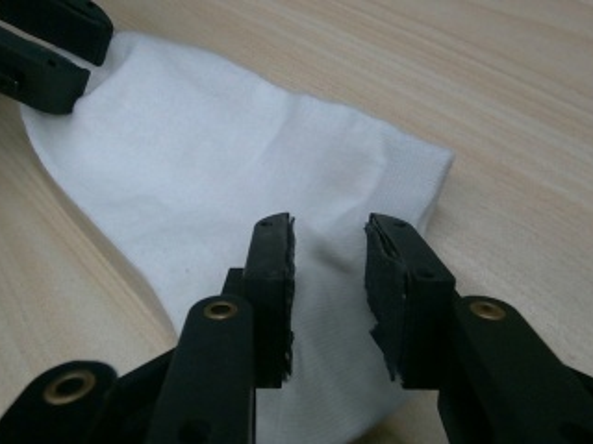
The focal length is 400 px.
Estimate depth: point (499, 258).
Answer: 0.115 meters
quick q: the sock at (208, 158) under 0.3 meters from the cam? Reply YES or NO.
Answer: YES
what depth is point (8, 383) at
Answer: 0.121 meters
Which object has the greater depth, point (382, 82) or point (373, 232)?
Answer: Point (382, 82)
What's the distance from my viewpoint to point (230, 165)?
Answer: 0.129 meters
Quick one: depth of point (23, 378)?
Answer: 0.121 meters
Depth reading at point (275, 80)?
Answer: 0.160 meters
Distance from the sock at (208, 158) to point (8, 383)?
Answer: 0.093 meters
